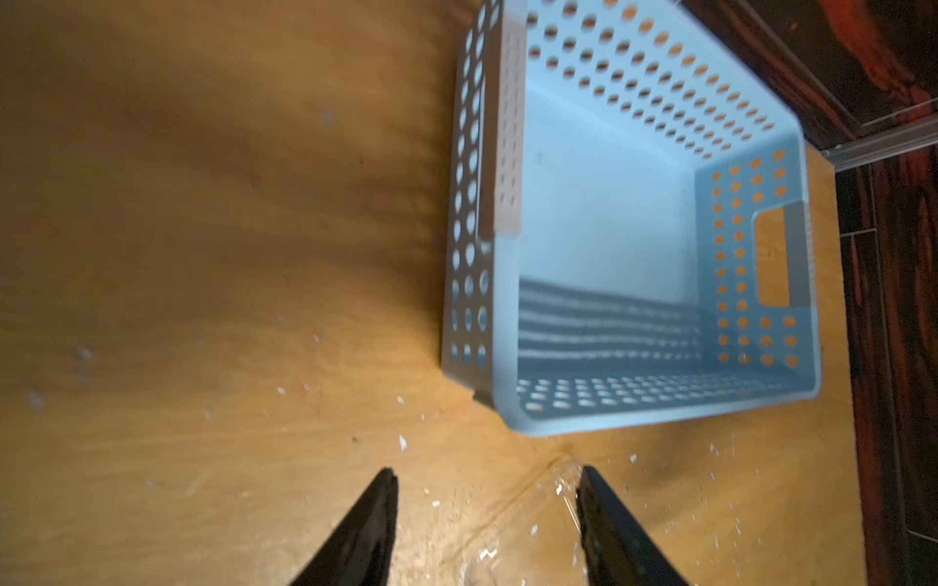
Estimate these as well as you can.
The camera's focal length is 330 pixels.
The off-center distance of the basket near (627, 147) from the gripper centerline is 5 in right.
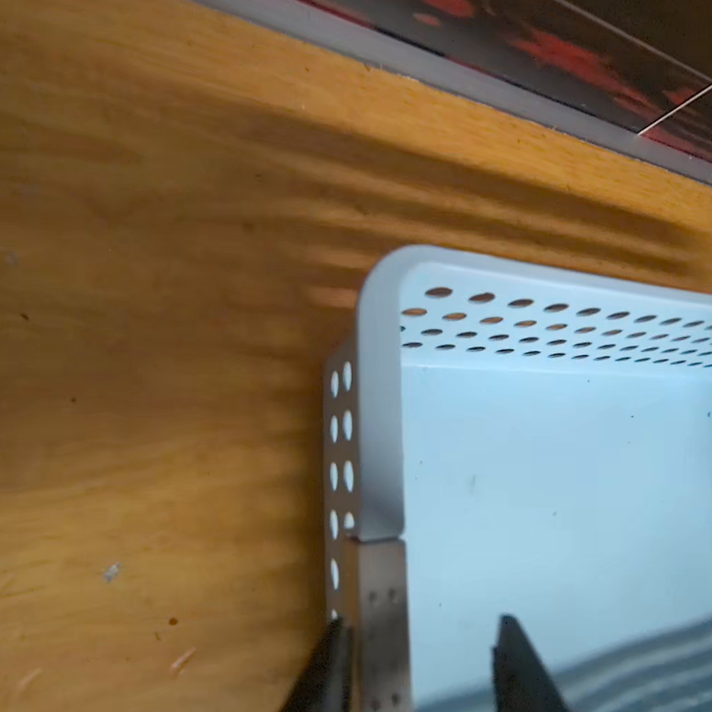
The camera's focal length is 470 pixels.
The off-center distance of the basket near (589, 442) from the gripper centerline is 4 in right.
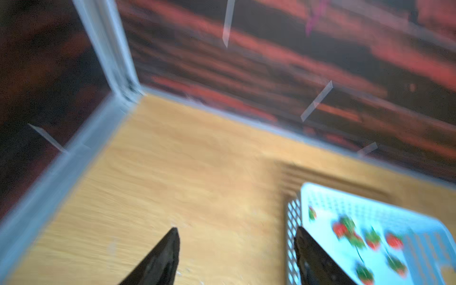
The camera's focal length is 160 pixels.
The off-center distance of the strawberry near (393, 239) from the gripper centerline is 14 in right.
